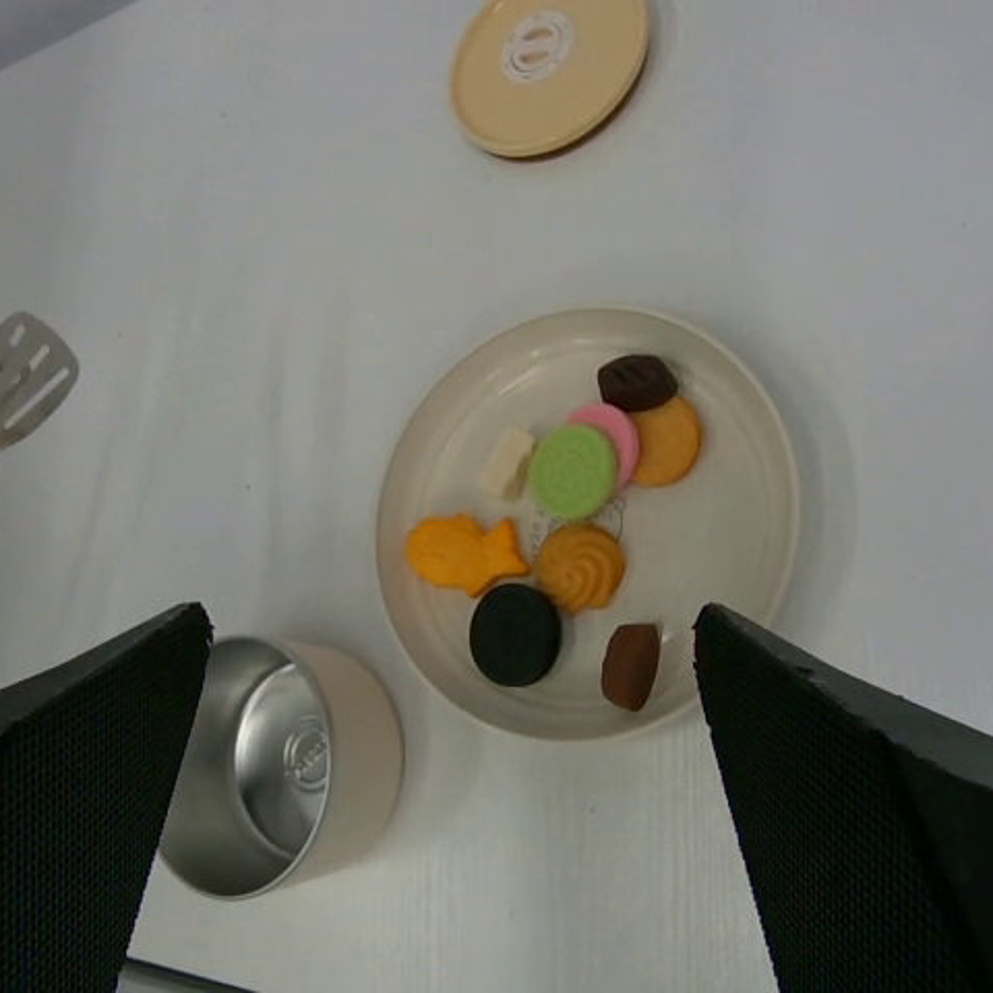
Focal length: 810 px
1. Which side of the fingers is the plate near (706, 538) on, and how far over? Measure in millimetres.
right by 108 millimetres
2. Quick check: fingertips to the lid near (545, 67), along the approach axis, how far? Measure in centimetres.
38.8 centimetres
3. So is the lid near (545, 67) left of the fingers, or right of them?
right
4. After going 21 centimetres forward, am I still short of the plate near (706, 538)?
no
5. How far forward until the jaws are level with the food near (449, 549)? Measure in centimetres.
15.3 centimetres
